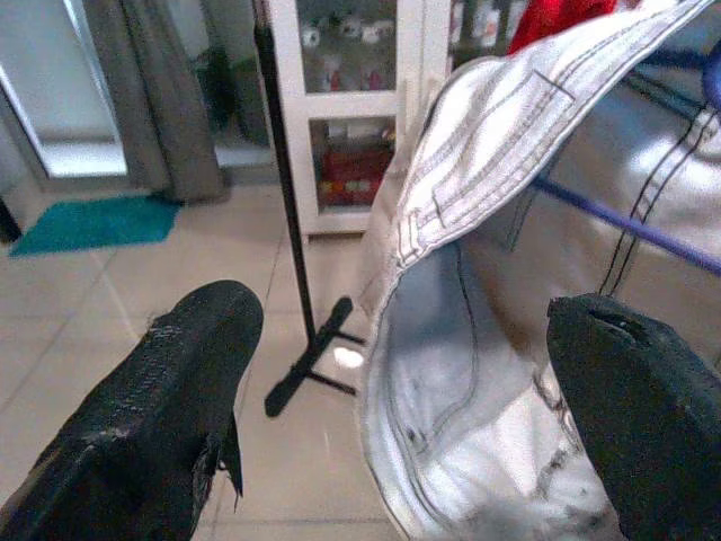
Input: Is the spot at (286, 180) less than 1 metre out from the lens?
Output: Yes
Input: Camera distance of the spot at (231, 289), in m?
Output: Looks like 0.09 metres.
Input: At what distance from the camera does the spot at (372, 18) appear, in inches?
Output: Close to 40 inches.
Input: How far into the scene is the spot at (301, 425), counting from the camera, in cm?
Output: The camera is 91 centimetres from the spot at (301, 425).
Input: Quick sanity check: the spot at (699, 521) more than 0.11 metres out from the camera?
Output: No
